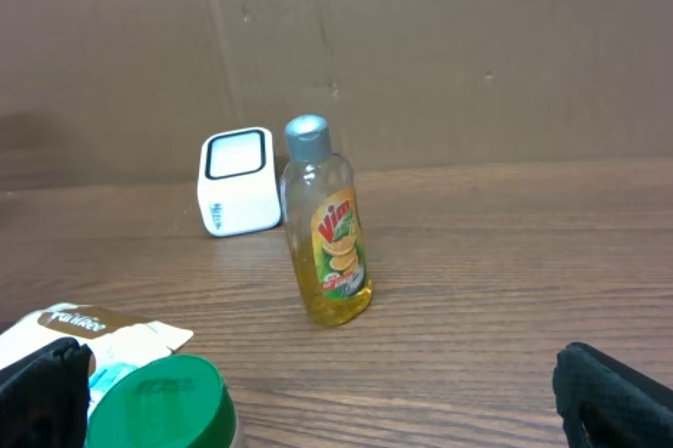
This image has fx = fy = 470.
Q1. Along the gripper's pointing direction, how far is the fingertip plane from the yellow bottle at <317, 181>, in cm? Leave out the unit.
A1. 23.2

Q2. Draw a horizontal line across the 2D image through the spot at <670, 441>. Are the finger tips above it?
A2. yes

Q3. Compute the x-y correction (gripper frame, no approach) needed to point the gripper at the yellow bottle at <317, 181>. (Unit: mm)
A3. left: 13 / down: 57

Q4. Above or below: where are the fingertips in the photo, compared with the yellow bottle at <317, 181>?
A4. below

